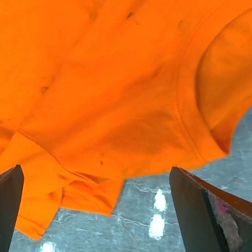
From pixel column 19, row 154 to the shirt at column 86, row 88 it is 9 cm.
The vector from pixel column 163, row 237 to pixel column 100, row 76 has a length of 18 cm.
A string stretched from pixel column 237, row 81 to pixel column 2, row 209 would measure 22 cm.
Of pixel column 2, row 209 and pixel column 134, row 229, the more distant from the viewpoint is pixel column 134, row 229.
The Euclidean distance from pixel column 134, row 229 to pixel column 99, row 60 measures 18 cm.
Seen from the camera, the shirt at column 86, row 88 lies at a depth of 26 cm.
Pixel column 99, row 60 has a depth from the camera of 25 cm.
